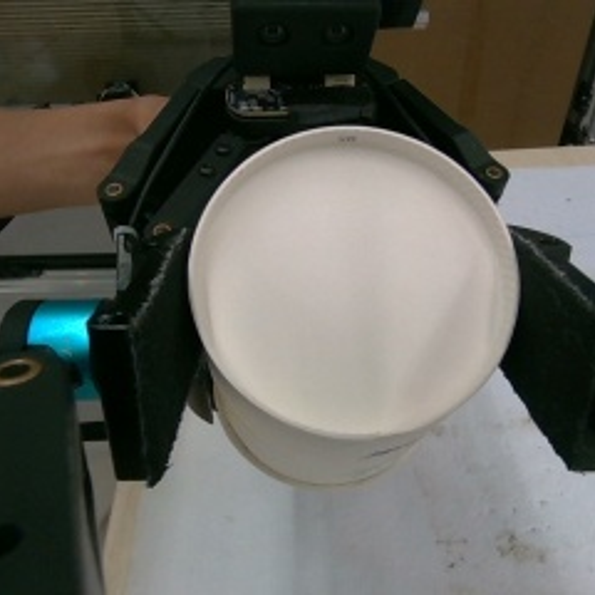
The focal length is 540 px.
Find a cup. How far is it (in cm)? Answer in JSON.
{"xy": [353, 291], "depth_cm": 9.4}
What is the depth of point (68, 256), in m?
1.573
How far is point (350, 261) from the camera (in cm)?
9.5
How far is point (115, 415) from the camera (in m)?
0.078
